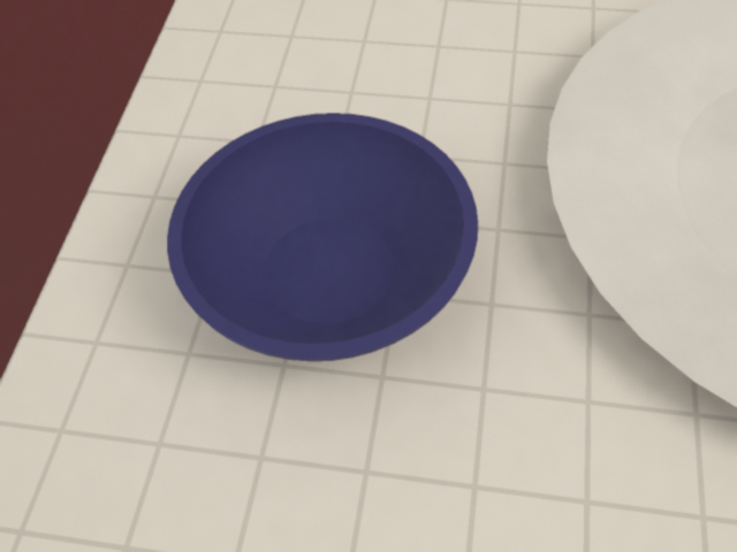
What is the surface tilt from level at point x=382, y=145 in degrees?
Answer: 63
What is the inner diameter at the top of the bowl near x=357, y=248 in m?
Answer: 0.09
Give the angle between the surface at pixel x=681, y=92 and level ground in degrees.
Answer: 20
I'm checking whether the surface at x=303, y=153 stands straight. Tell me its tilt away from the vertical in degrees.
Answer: 37
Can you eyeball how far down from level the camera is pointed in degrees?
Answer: 55
